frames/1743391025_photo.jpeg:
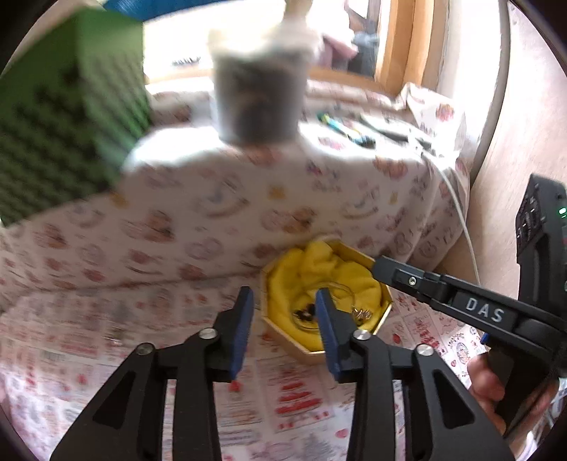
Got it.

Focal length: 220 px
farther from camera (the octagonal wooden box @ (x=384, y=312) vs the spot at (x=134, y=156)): the octagonal wooden box @ (x=384, y=312)
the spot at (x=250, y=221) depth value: 19.4 centimetres
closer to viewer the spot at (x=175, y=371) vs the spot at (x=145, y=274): the spot at (x=175, y=371)
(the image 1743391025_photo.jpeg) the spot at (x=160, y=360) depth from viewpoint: 6.3 centimetres
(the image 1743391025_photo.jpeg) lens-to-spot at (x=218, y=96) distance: 13.8 centimetres
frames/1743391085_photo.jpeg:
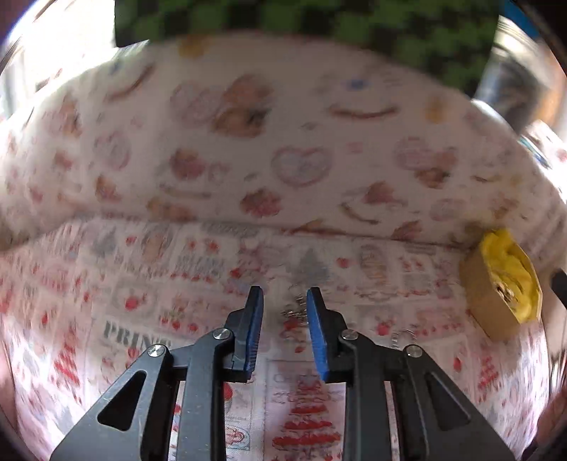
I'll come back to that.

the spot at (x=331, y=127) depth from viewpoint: 10.5 centimetres
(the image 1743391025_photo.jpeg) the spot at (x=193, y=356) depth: 6.2 centimetres
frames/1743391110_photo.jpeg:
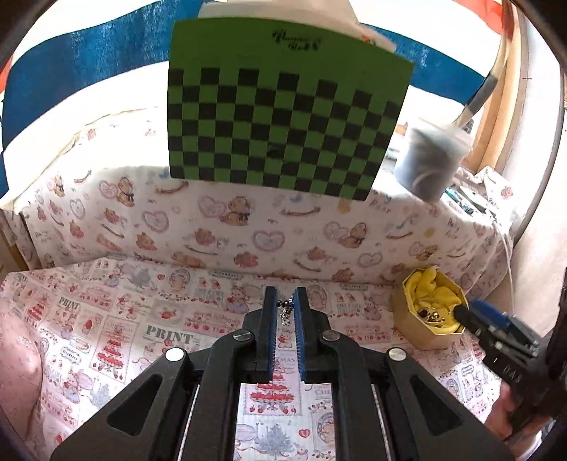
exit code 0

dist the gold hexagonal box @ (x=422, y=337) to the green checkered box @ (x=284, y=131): 27.3 centimetres
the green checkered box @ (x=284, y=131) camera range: 14.2 centimetres
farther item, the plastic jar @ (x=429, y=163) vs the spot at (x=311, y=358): the plastic jar @ (x=429, y=163)
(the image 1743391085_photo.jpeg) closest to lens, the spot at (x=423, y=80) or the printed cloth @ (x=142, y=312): the spot at (x=423, y=80)
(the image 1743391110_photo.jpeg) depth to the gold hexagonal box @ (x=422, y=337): 20.9 centimetres
